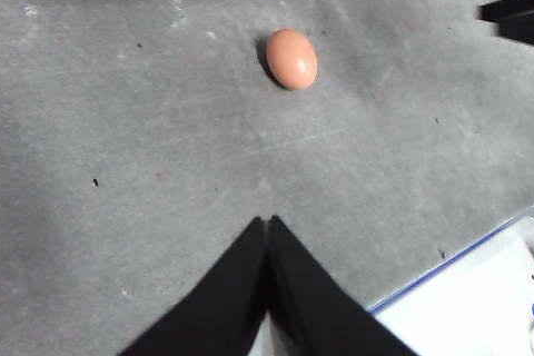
Q1. how far from the egg at (293, 62) are the gripper tips right now
Give it in mm.
A1. 339

